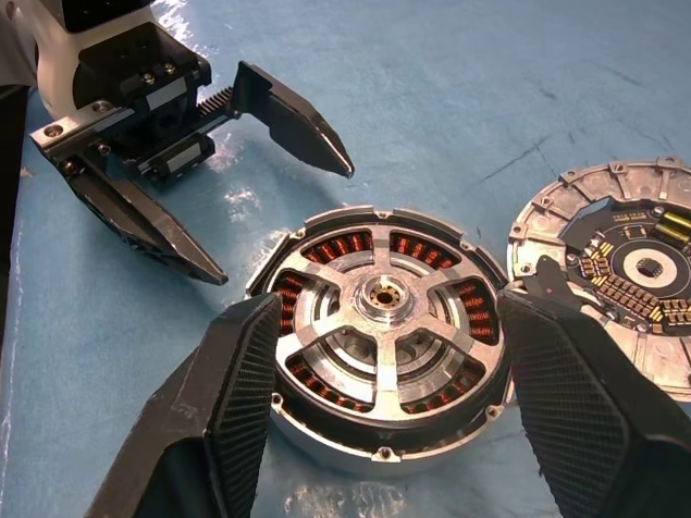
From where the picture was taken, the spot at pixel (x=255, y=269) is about 0.183 meters away.
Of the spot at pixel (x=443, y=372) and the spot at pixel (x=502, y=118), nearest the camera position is the spot at pixel (x=443, y=372).
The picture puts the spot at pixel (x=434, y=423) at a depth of 0.122 meters.
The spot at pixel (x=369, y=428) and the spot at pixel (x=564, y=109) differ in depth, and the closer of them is the spot at pixel (x=369, y=428).
